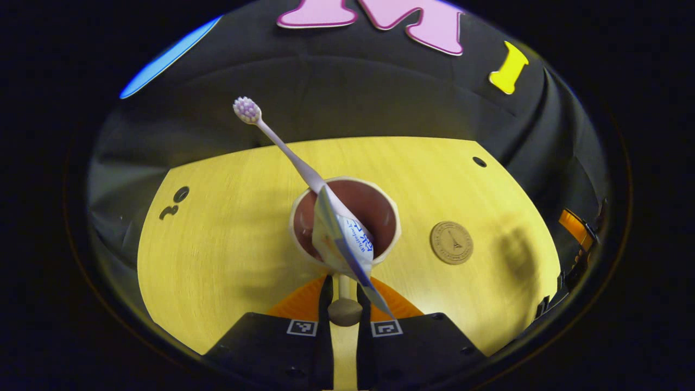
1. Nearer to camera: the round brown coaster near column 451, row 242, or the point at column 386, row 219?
point at column 386, row 219
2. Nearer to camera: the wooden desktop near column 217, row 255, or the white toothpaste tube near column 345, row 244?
white toothpaste tube
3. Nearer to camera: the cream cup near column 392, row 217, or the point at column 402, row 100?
cream cup near column 392, row 217
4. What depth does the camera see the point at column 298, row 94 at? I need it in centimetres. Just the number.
25.6
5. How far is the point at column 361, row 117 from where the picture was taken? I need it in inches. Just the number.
13.3
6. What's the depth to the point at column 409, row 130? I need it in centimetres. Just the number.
40.3
